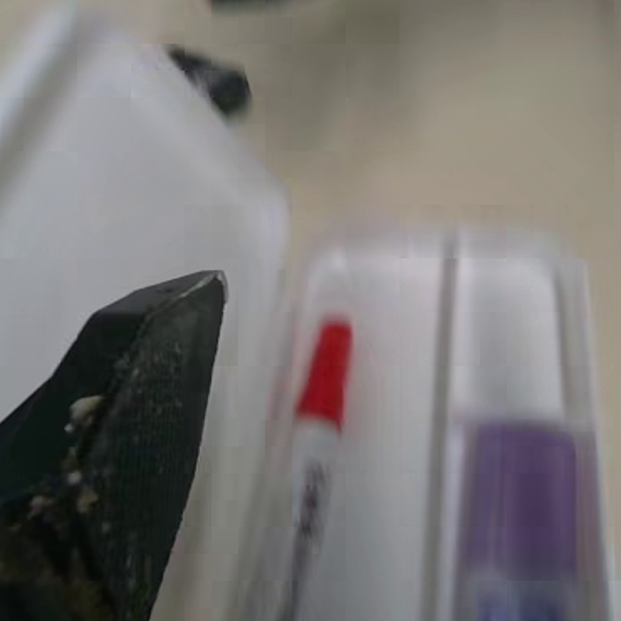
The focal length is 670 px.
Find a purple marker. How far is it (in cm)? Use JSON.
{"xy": [517, 588], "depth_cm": 14.9}
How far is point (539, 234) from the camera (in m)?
0.222
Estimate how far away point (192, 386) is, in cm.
8.9
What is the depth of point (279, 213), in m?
0.223
